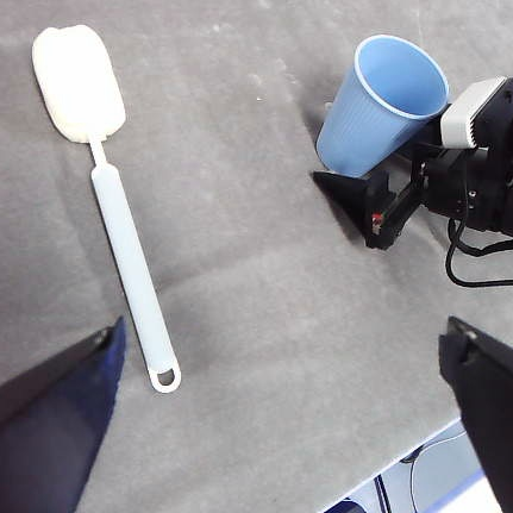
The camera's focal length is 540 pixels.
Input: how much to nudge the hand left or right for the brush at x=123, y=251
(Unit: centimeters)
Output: Looks like 11.0cm to the left.
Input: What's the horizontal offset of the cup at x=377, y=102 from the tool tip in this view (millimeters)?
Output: 67mm to the right, approximately.
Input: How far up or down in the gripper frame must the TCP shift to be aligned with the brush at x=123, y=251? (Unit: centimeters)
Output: Move the gripper 7.2cm down.
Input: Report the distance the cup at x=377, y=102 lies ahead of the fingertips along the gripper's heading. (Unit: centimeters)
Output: That'd be 28.4cm.
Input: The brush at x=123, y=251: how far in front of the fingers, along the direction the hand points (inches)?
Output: 8.8in.
